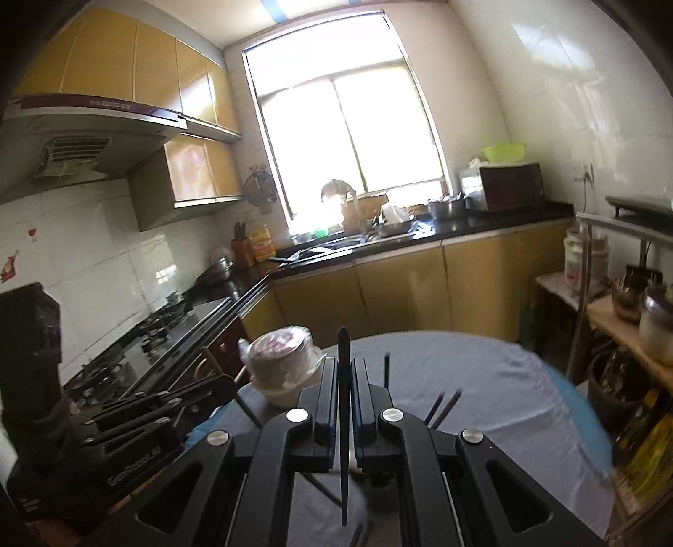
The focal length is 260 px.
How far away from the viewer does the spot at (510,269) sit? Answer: 1102 mm
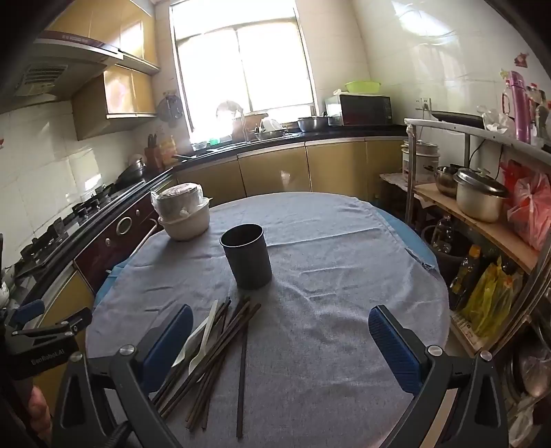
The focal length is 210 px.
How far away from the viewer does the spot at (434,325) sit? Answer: 236 mm
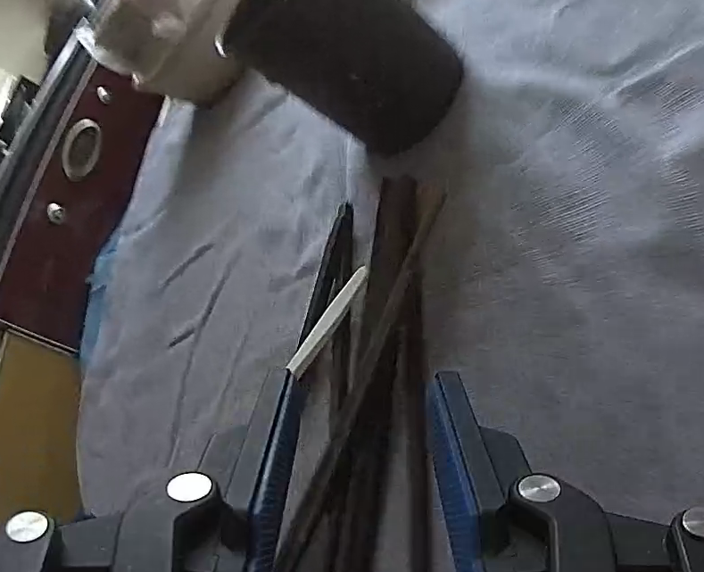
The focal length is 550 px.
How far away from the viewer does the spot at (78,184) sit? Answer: 691 mm
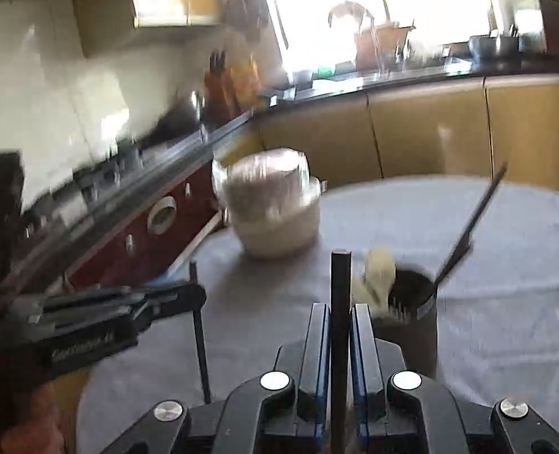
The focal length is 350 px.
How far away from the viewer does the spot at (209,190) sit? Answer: 957 mm
